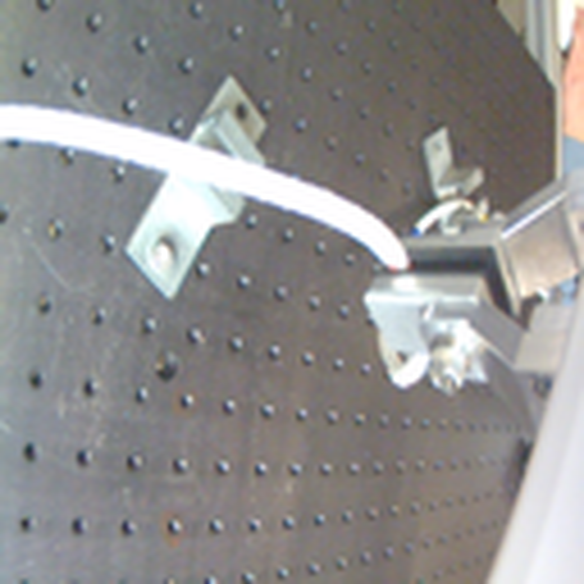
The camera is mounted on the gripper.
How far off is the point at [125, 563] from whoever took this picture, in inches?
8.3
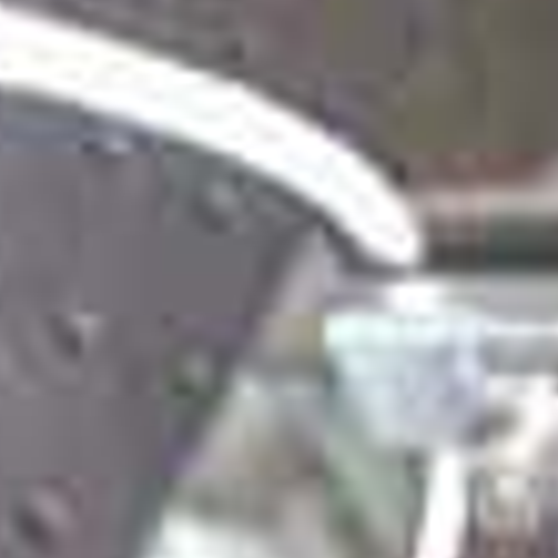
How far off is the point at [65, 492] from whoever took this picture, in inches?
6.8
